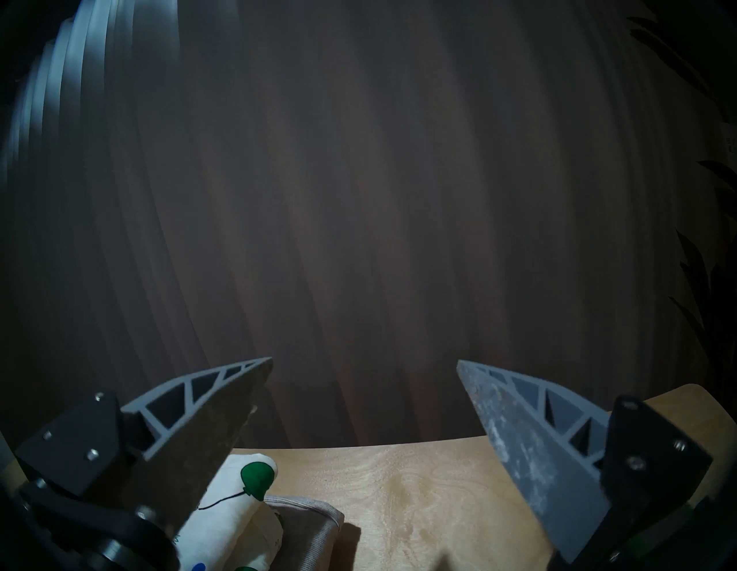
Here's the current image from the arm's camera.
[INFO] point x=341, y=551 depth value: 19.3 cm
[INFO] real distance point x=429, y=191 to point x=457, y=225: 10.9 cm
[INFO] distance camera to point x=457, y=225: 68.8 cm
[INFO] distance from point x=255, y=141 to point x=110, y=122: 67.6 cm
